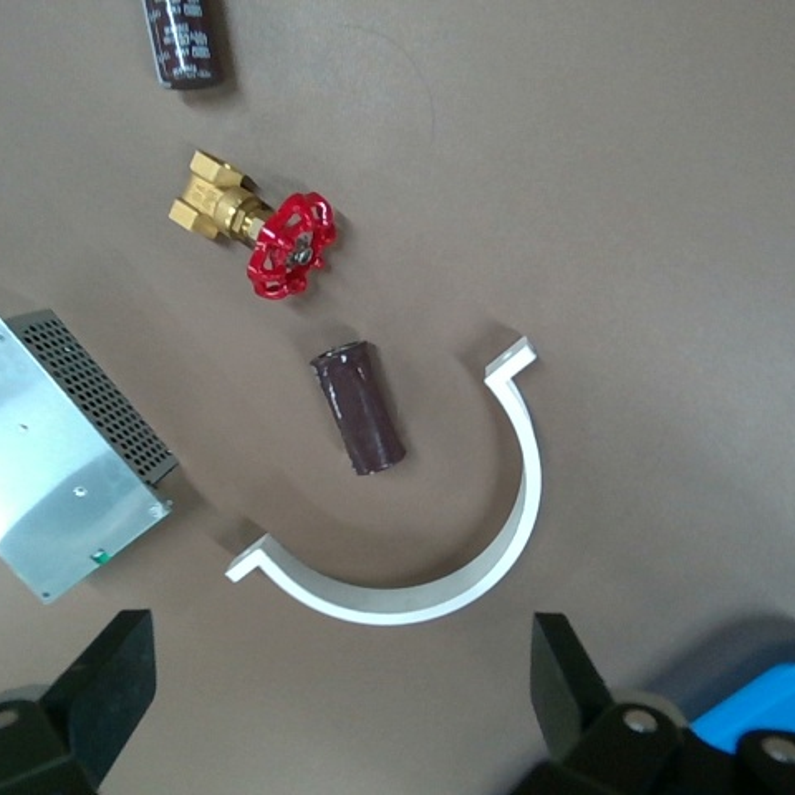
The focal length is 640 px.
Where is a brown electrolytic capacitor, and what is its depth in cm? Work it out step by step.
Pixel: (356, 409)
Edge pixels: (339, 348), (387, 468)
Size in pixels = √((387 − 339)² + (468 − 348)²) = 129 px
Real size ≈ 6.2 cm
Distance from the camera = focal length × real size / size in pixels = 640 × 6.2 / 129 = 30.8 cm
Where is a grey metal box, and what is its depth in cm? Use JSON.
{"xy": [22, 449], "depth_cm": 32.2}
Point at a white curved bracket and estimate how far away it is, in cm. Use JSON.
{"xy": [471, 580], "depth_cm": 33.4}
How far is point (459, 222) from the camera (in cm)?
30.4
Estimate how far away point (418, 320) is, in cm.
31.9
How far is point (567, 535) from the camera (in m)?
0.342
